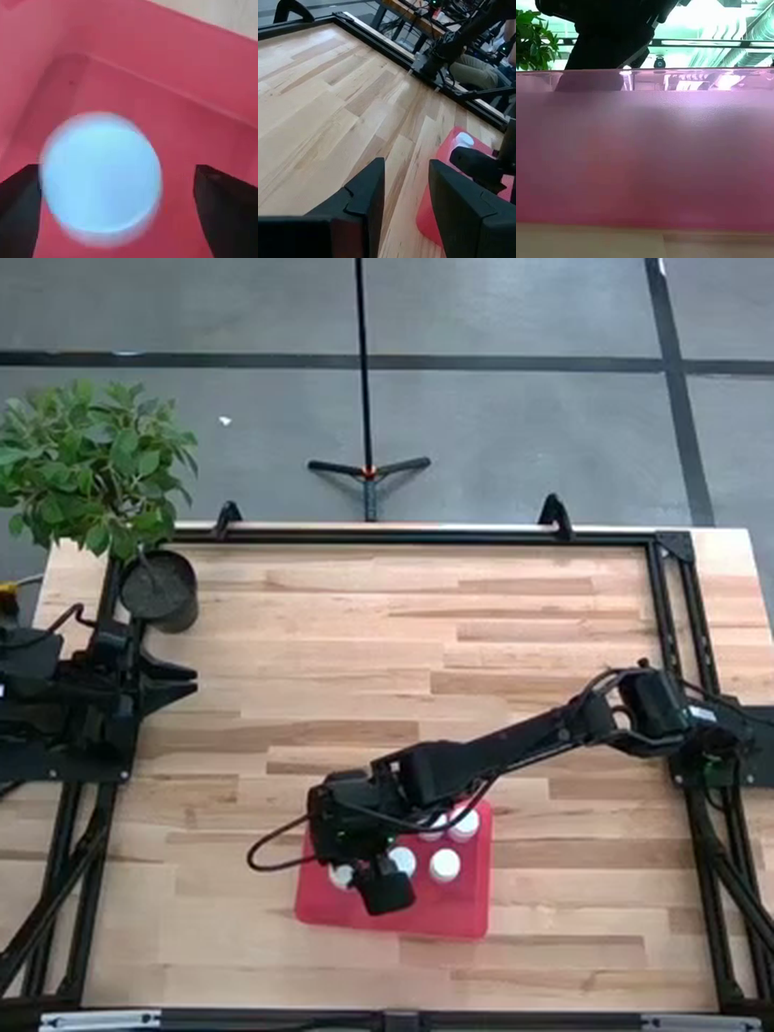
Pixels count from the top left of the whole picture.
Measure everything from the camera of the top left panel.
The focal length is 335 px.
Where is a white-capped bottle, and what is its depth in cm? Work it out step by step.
Location: (100, 179)
Opposite edges: (41, 178), (161, 178)
Size in pixels = 161 - 41 = 120 px
Real size ≈ 3.6 cm
Depth = focal length * real size / size in pixels = 335 * 3.6 / 120 = 10.1 cm
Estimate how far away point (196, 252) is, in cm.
15.7
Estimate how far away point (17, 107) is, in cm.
18.5
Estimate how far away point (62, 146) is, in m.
0.101
